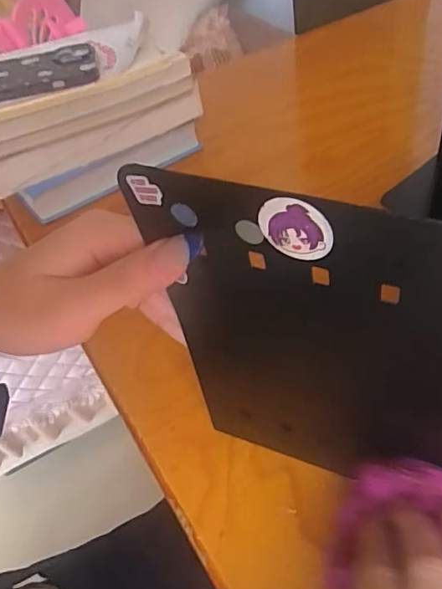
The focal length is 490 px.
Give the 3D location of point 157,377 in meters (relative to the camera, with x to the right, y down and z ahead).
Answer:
(-0.039, 0.057, 0.342)

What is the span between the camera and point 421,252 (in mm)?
132

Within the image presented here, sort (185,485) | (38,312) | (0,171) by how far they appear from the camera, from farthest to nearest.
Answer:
(0,171), (185,485), (38,312)

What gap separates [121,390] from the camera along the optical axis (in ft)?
1.127

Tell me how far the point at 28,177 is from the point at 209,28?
0.651m

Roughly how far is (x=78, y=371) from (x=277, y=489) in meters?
0.792

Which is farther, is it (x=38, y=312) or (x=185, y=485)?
(x=185, y=485)

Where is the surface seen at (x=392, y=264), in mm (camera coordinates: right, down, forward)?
(52, -9, 142)

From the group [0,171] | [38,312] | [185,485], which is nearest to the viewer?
[38,312]

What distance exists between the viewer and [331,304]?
0.563 ft

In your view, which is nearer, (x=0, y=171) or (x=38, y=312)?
(x=38, y=312)

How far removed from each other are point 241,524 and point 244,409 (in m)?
0.062

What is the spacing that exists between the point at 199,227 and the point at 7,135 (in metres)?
0.321

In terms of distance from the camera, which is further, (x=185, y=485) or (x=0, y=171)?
(x=0, y=171)

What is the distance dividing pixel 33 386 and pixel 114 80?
2.213 ft

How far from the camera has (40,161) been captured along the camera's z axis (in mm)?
465

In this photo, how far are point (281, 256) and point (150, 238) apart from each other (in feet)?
0.179

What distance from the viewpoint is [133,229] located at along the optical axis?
0.659ft

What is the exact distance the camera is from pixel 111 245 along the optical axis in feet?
0.668

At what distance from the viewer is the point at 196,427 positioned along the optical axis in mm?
311

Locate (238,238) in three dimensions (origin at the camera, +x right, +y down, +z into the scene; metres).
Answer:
(0.008, -0.019, 0.168)

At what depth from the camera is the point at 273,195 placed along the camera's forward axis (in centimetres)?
14.5

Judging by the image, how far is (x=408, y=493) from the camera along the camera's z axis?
0.693 feet
